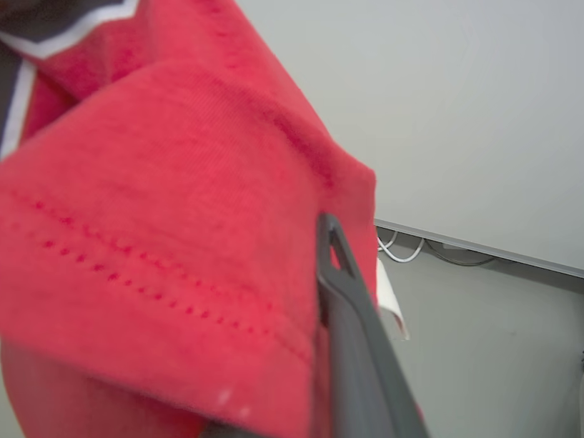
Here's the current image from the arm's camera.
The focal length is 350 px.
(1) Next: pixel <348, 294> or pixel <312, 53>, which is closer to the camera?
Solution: pixel <348, 294>
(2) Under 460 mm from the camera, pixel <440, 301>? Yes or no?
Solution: no
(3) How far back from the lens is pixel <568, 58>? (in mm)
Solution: 425
